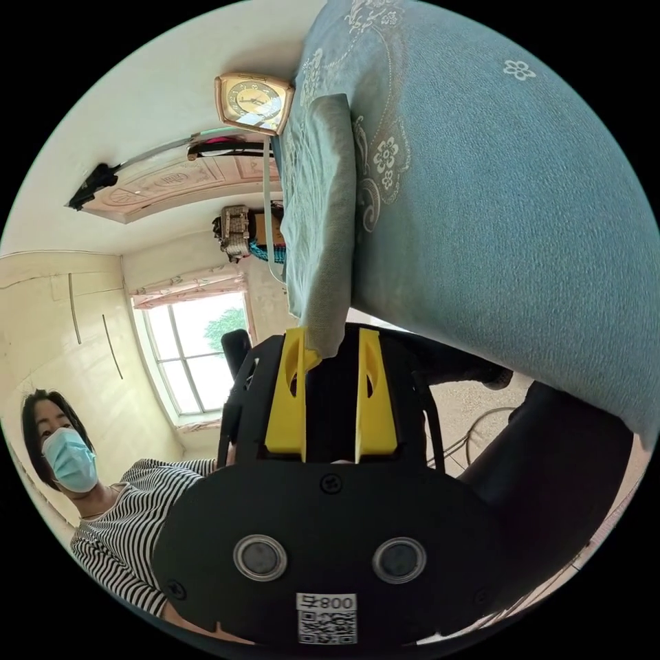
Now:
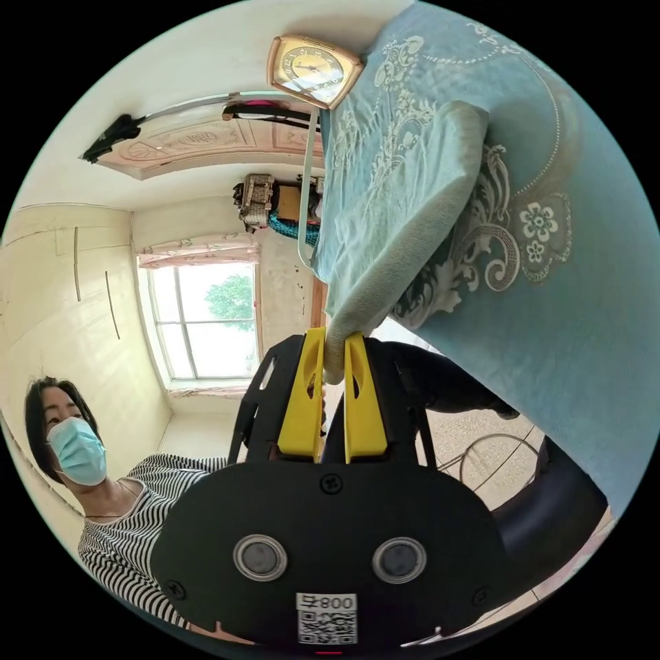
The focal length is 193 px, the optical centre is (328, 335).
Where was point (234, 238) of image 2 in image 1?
[221, 270]
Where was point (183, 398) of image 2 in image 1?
[192, 433]
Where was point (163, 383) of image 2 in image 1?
[170, 420]
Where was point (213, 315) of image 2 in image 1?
[211, 348]
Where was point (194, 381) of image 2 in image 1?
[201, 415]
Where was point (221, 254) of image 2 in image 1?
[210, 287]
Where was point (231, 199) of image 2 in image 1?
[211, 233]
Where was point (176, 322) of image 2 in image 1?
[176, 359]
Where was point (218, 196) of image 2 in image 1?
[200, 232]
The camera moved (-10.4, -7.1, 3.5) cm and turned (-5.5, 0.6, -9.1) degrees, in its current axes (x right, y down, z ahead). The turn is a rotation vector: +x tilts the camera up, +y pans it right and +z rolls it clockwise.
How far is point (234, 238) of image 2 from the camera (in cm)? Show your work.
Match in image 1: (221, 270)
Lens distortion: too large to triangulate
Depth: about 237.0 cm
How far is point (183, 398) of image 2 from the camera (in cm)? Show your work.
Match in image 1: (192, 433)
Lens distortion: too large to triangulate
Depth: about 323.9 cm
